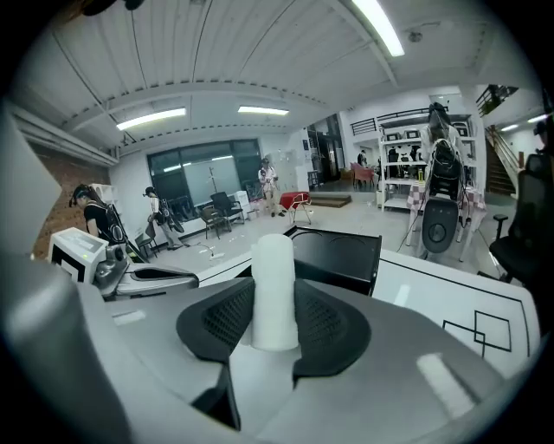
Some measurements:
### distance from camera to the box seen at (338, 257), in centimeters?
24.4 centimeters

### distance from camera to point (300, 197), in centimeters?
228.1 centimeters

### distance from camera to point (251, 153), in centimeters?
423.6 centimeters

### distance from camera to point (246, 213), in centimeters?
370.2 centimeters

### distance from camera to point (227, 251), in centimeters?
220.3 centimeters

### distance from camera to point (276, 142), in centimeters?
423.5 centimeters

